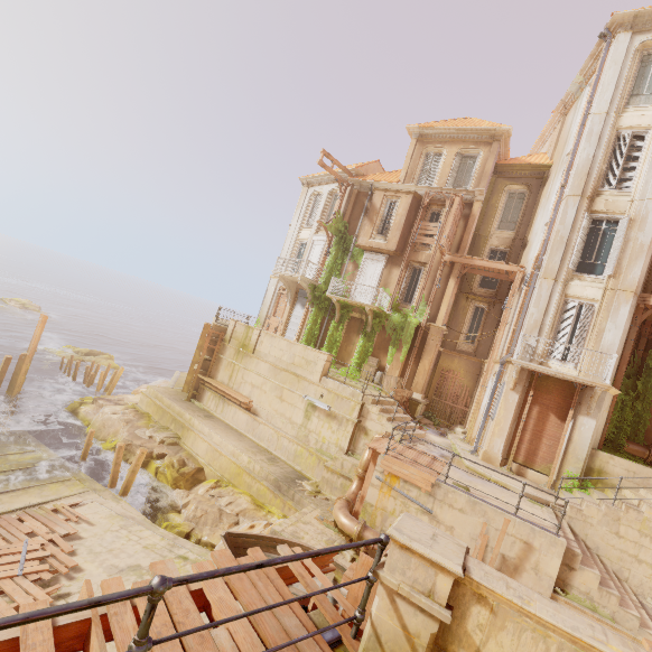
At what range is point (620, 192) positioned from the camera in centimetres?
1513

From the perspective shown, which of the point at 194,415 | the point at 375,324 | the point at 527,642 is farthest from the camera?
the point at 375,324

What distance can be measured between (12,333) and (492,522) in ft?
161

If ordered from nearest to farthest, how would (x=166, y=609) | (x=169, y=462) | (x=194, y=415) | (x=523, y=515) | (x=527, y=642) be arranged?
(x=527, y=642)
(x=166, y=609)
(x=523, y=515)
(x=169, y=462)
(x=194, y=415)

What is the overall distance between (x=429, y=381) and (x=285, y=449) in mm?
9947

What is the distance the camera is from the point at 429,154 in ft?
77.7

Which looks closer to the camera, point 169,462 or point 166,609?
point 166,609

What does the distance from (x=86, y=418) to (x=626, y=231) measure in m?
29.0

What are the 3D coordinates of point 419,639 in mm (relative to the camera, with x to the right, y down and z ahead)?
(744, 2479, 2815)

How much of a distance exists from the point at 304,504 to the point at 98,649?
1300 centimetres

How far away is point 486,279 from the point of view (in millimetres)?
22413

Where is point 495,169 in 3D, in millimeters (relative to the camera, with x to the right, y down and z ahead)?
(10835, -9950, 22778)

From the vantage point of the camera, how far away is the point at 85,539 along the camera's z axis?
1173 centimetres

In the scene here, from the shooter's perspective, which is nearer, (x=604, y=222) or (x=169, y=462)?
(x=604, y=222)

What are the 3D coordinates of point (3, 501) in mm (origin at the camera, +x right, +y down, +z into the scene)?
(-11572, 6309, 12982)

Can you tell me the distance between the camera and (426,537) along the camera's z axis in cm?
307

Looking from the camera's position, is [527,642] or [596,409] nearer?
[527,642]

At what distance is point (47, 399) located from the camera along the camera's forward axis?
25442 millimetres

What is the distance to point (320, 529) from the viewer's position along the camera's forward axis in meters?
12.6

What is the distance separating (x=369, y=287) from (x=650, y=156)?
47.4 feet

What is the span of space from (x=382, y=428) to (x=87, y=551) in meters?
11.1

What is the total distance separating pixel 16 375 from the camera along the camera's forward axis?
21.7 m

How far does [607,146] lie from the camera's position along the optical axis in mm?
15561
